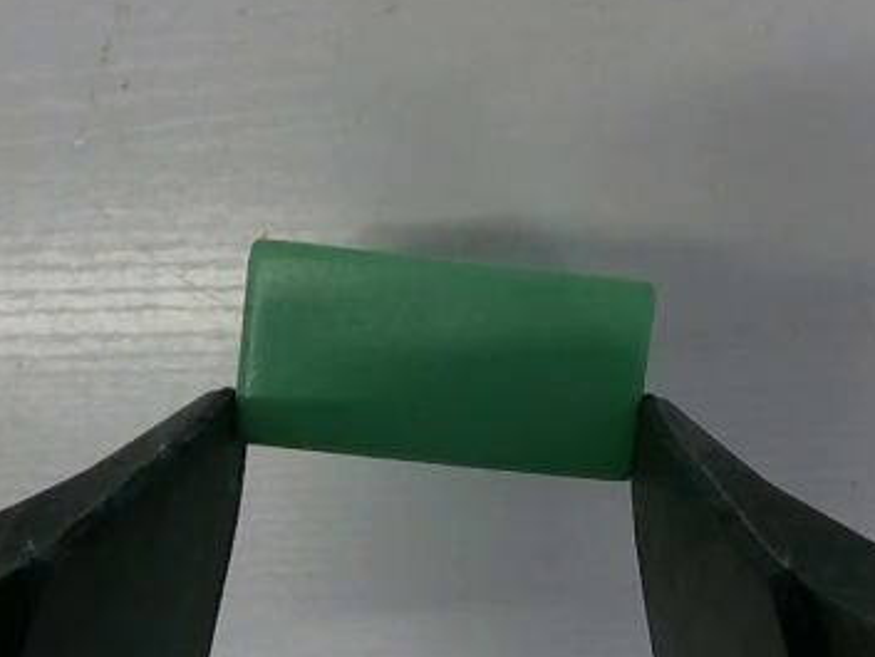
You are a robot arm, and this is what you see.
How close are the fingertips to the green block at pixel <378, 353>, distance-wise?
14 millimetres

